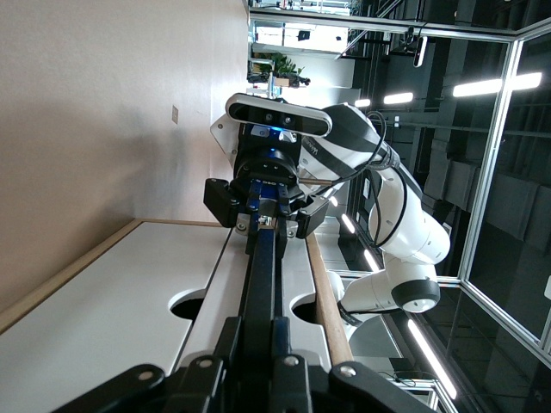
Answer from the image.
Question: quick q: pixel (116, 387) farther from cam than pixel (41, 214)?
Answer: No.

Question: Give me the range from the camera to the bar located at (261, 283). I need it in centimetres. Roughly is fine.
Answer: About 18cm.

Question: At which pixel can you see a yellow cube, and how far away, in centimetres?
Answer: I can't see the yellow cube here.

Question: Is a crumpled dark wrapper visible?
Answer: No.

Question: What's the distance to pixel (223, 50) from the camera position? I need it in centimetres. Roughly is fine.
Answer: About 90cm.

